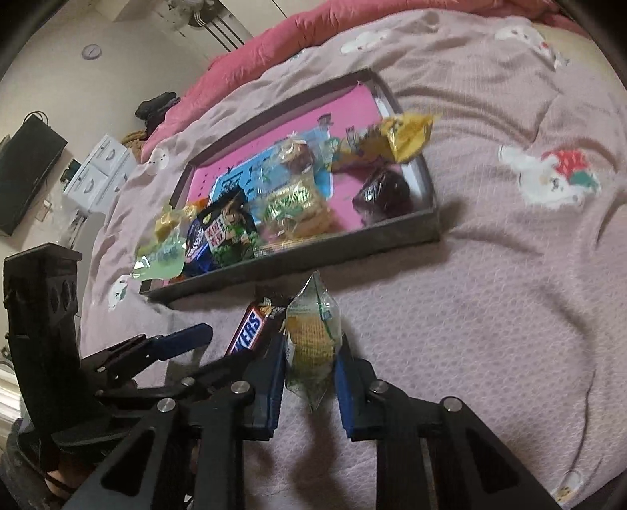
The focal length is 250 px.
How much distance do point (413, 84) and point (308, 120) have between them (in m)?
0.131

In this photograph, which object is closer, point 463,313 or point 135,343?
point 463,313

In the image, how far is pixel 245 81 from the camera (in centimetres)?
55.3

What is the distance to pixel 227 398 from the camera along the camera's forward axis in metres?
0.067

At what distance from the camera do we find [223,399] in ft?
0.217

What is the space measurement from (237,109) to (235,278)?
394mm

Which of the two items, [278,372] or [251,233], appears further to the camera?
[251,233]

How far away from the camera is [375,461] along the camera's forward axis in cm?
8.8

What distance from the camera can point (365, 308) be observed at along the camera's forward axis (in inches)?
5.48

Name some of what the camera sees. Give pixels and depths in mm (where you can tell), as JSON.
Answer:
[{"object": "bar", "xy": [253, 328], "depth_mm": 160}, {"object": "clear-wrapped yellow biscuit packet", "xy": [310, 337]}]

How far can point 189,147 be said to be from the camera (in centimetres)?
44.5

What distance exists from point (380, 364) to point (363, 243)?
68 millimetres

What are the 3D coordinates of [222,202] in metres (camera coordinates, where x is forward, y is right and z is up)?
(0.196, -0.076, 0.045)

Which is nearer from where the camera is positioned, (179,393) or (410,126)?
(179,393)

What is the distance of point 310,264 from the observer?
0.527ft

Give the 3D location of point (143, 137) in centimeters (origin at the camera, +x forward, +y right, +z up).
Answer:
(139.6, -128.6, 93.5)

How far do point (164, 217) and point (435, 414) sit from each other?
274mm

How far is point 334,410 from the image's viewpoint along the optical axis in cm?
11.4
